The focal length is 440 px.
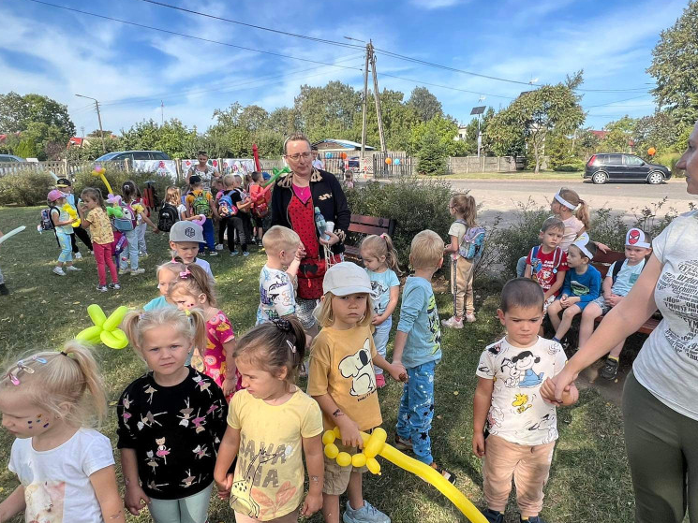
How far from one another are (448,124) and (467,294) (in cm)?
5595

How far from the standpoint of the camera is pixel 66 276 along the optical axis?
8.82 meters

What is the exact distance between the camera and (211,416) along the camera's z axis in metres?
2.13

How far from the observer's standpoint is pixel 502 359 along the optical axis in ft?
7.48

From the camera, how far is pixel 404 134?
62.7m

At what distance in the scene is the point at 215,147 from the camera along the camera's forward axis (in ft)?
148

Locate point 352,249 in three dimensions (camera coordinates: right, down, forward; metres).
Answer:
(0.08, -0.17, 6.36)

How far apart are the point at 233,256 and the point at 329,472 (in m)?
8.15

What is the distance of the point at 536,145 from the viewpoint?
130 feet

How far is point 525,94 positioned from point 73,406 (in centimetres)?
4500

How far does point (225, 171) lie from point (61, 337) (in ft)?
60.9

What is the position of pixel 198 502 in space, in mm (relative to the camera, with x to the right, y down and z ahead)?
(-721, 1171, 2146)

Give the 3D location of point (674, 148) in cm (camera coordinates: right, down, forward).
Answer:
(2587, -899, 3322)

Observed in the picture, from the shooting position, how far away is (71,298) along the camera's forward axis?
7.47m

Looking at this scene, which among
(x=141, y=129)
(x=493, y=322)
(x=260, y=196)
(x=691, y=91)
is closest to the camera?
(x=493, y=322)

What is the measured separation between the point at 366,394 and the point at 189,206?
8873 mm

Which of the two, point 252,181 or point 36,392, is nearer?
point 36,392

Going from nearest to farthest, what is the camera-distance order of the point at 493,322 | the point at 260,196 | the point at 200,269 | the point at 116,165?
the point at 200,269 < the point at 493,322 < the point at 260,196 < the point at 116,165

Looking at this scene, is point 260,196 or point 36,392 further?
point 260,196

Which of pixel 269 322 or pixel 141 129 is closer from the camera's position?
pixel 269 322

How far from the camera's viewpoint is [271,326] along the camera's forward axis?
6.80 ft

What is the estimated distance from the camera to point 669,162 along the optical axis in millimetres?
27779

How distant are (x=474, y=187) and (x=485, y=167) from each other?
20.6 metres
